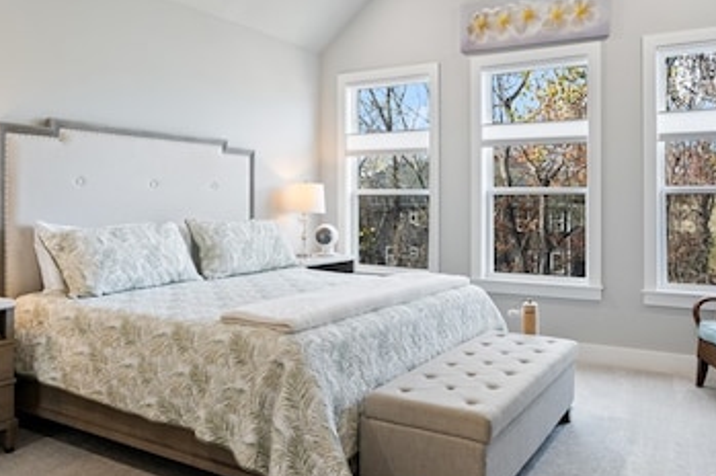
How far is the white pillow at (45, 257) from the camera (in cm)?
345.3
